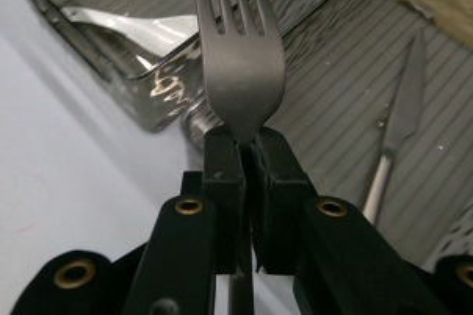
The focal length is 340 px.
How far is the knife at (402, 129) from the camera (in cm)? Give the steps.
True size ≈ 1.8 cm
Edge pixels: (388, 125), (412, 132)
Size in the image = √((412 − 388)² + (132 − 125)²) = 25 px
Distance = focal length × true size ÷ size in the image = 340 × 1.8 ÷ 25 = 24.5 cm
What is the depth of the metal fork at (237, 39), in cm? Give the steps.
True size ≈ 2.6 cm
Edge pixels: (200, 44), (279, 35)
Size in the image = √((279 − 200)² + (44 − 35)²) = 80 px
Distance = focal length × true size ÷ size in the image = 340 × 2.6 ÷ 80 = 11.1 cm
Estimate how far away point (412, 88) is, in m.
0.261
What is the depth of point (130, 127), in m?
0.246
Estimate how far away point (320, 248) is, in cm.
6.2
